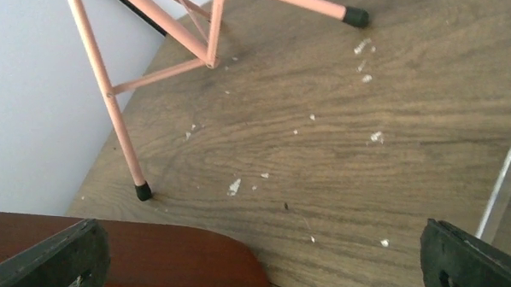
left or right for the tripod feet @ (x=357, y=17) right
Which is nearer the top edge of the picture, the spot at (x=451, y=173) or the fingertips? the spot at (x=451, y=173)
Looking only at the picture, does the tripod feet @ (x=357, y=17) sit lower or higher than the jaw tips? higher
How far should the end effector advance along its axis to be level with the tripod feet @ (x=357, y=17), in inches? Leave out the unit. 11.3
